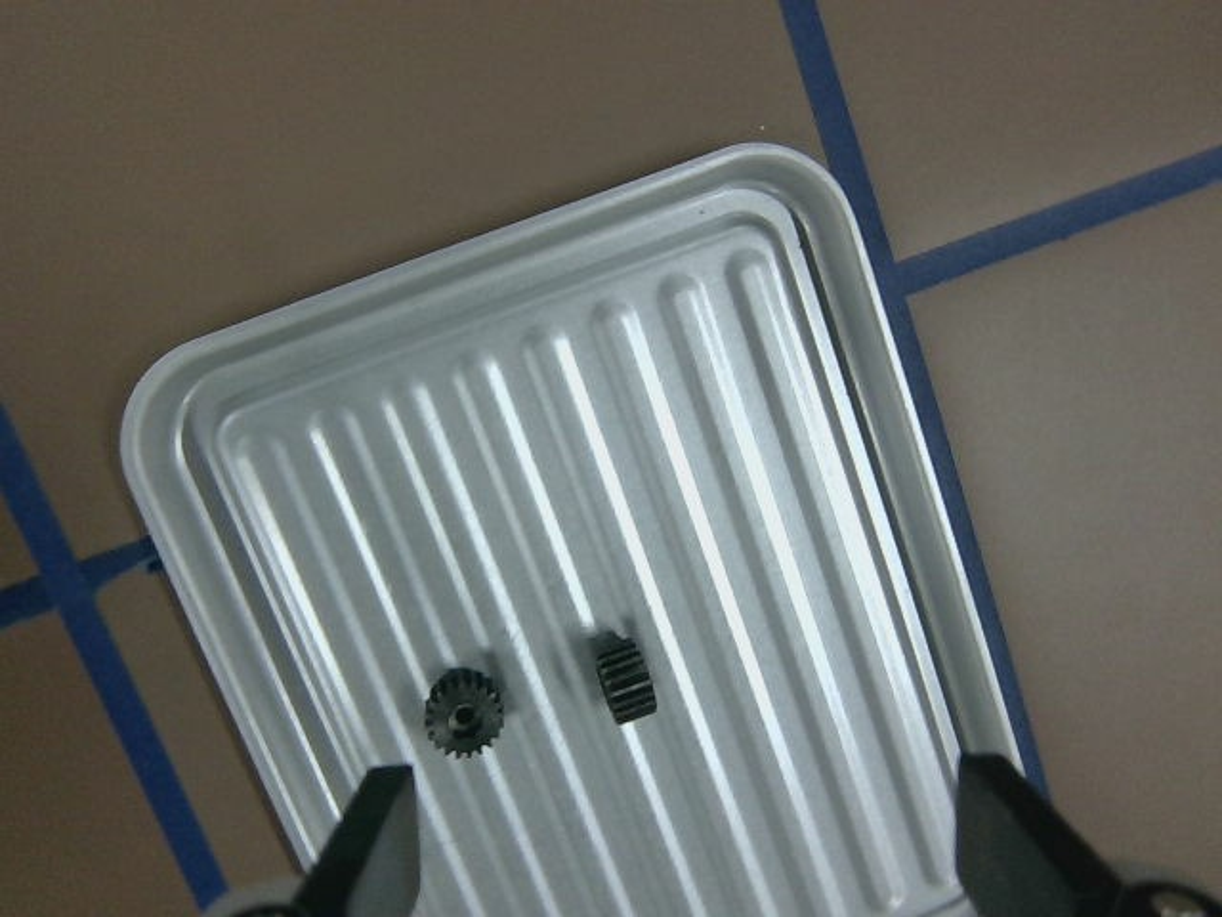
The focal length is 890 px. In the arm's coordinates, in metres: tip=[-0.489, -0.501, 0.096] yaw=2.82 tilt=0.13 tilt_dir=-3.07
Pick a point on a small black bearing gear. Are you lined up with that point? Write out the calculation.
Small black bearing gear: at (625, 679)
Where the gripper would land: (621, 652)
Gap right in the image ~ 0.000 m
Gap up in the image ~ -0.006 m
Image right, in the arm's axes = (cos(yaw), sin(yaw)) = (cos(2.82), sin(2.82)) = (-0.949, 0.316)
Image up, in the arm's axes = (-sin(yaw), cos(yaw)) = (-0.316, -0.949)
Move = gap right * image right + gap up * image up = 0.000 * (-0.949, 0.316) + (-0.006) * (-0.316, -0.949) = (0.002, 0.006) m
Target = tip + move = (-0.489, -0.501) + (0.002, 0.006) = (-0.487, -0.495) m
Distance to move = sqrt(0.002**2 + 0.006**2) = 0.006 m
Lined up (within 0.02 m)? 0.006 < 0.02, so yes
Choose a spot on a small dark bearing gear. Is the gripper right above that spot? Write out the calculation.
Small dark bearing gear: at (464, 707)
Where the gripper would land: (621, 652)
Gap right in the image ~ -0.043 m
Gap up in the image ~ -0.014 m
Image right, in the arm's axes = (cos(yaw), sin(yaw)) = (cos(2.82), sin(2.82)) = (-0.949, 0.316)
Image up, in the arm's axes = (-sin(yaw), cos(yaw)) = (-0.316, -0.949)
Move = gap right * image right + gap up * image up = -0.043 * (-0.949, 0.316) + (-0.014) * (-0.316, -0.949) = (0.045, 0.000) m
Target = tip + move = (-0.489, -0.501) + (0.045, 0.000) = (-0.444, -0.501) m
Distance to move = sqrt(0.045**2 + 0.000**2) = 0.045 m
Lined up (within 0.02 m)? 0.045 >= 0.02, so no
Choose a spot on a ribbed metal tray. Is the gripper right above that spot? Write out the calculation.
Ribbed metal tray: at (621, 411)
Where the gripper would land: (621, 652)
Gap right in the image ~ 0.003 m
Gap up in the image ~ 0.065 m
Image right, in the arm's axes = (cos(yaw), sin(yaw)) = (cos(2.82), sin(2.82)) = (-0.949, 0.316)
Image up, in the arm's axes = (-sin(yaw), cos(yaw)) = (-0.316, -0.949)
Move = gap right * image right + gap up * image up = 0.003 * (-0.949, 0.316) + 0.065 * (-0.316, -0.949) = (-0.023, -0.061) m
Target = tip + move = (-0.489, -0.501) + (-0.023, -0.061) = (-0.512, -0.562) m
Distance to move = sqrt((-0.023)**2 + (-0.061)**2) = 0.065 m
Lined up (within 0.02 m)? 0.065 >= 0.02, so no
